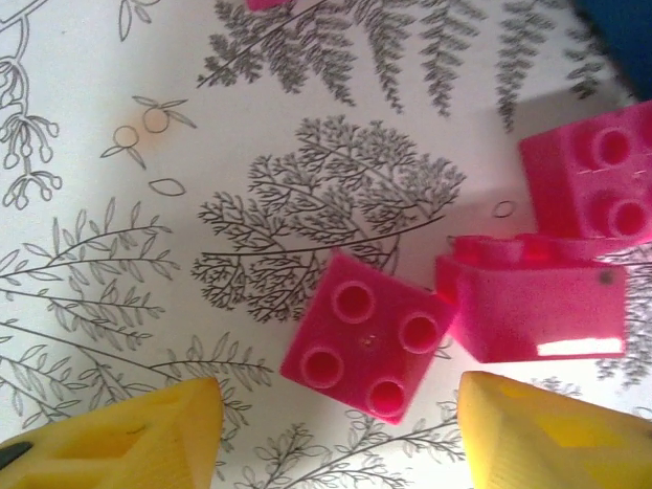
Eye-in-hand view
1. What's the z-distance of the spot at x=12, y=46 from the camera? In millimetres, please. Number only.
105
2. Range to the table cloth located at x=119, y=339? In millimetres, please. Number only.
111
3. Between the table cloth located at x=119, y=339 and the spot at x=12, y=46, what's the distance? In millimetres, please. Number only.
81
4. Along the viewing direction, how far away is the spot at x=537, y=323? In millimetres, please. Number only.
82
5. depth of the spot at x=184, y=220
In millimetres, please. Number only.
109
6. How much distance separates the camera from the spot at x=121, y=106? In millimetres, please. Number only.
107
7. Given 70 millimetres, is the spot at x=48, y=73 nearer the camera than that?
No.
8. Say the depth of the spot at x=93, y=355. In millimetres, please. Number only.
112
